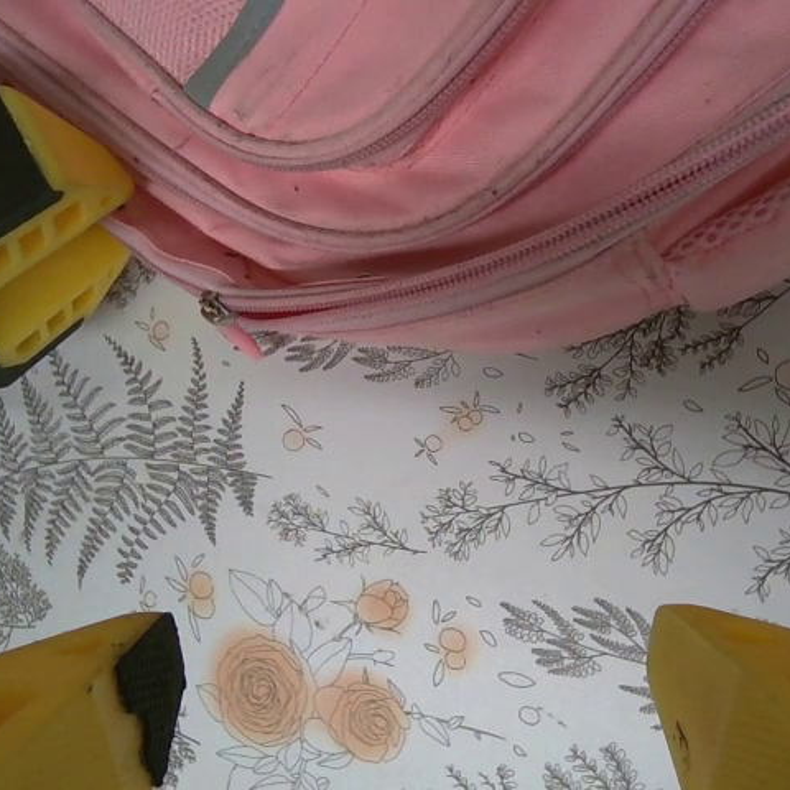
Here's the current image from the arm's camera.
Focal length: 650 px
gripper approach offset of the bag at (532, 150) (cm): 9.7
Up/down (gripper camera) from the gripper axis to the bag at (532, 150): up
the bag at (532, 150) left/right from fingers (cm; positive means right): 3.1
